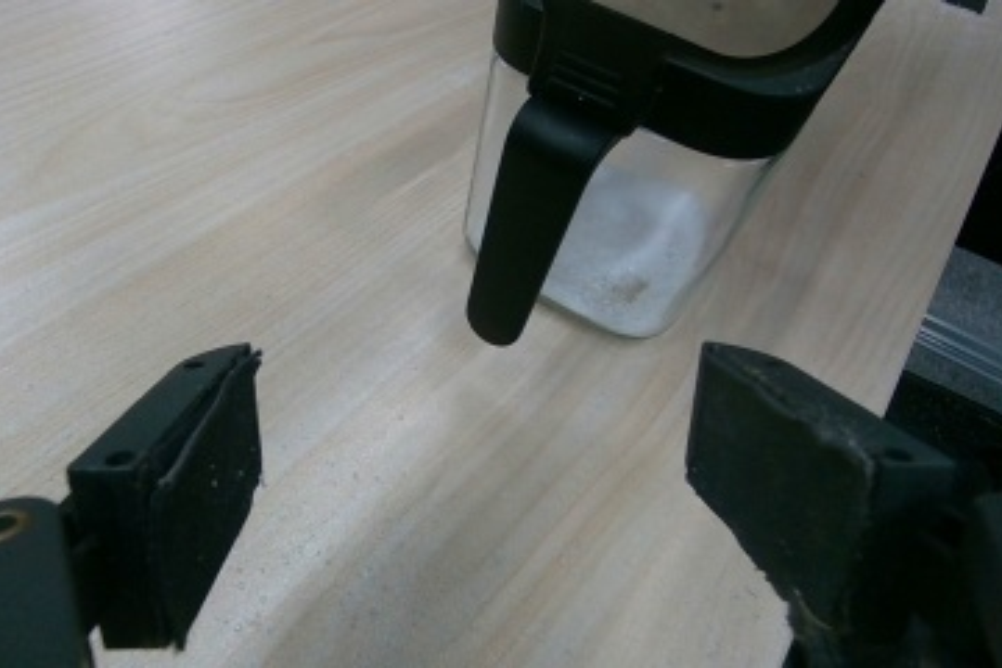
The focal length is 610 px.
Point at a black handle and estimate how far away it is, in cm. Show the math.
Position in the image: (558, 146)
Opposite edges: (491, 203), (561, 238)
Apparent size = √((561 − 491)² + (238 − 203)²) = 78 px
Real size ≈ 1.6 cm
Depth = focal length × real size / apparent size = 610 × 1.6 / 78 = 12.5 cm
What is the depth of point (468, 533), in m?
0.139
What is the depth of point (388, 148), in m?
0.227
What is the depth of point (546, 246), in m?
0.127
